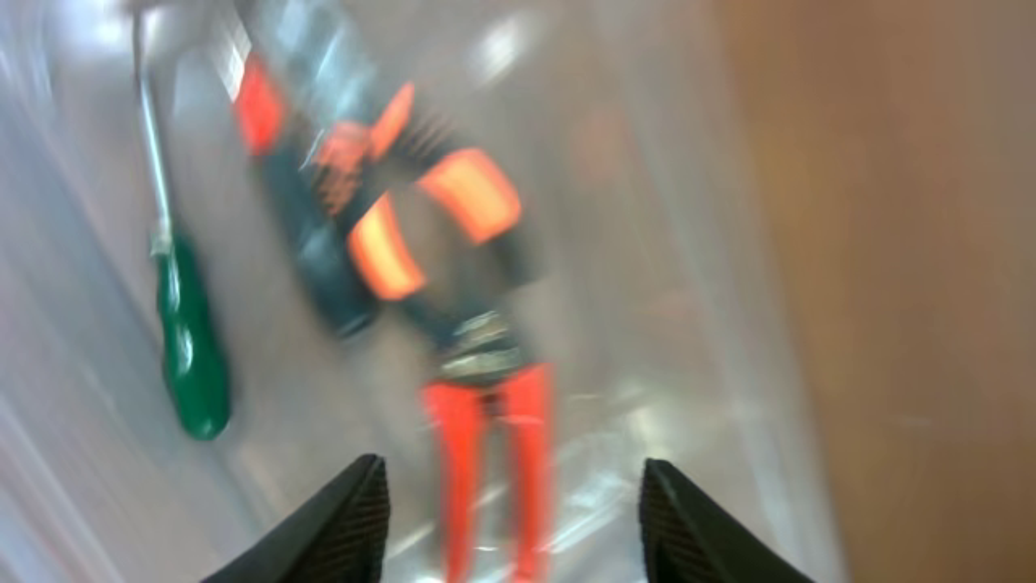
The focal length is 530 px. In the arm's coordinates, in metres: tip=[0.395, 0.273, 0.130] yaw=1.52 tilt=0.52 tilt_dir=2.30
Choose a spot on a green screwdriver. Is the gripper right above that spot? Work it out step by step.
Green screwdriver: pixel (196, 371)
Where the gripper would land: (392, 352)
Error right in the image ≈ -0.069 m
Error up in the image ≈ -0.001 m
Image right, in the arm's axes = (cos(yaw), sin(yaw)) = (cos(1.52), sin(1.52)) = (0.051, 0.999)
Image up, in the arm's axes = (-sin(yaw), cos(yaw)) = (-0.999, 0.051)
Move = error right × image right + error up × image up = -0.069 × (0.051, 0.999) + (-0.001) × (-0.999, 0.051) = (-0.003, -0.069) m
Target = tip + move = (0.395, 0.273) + (-0.003, -0.069) = (0.392, 0.204) m
Distance to move = √((-0.003)² + (-0.069)²) = 0.069 m
Lined up (within 0.02 m)? 0.069 ≥ 0.02, so no
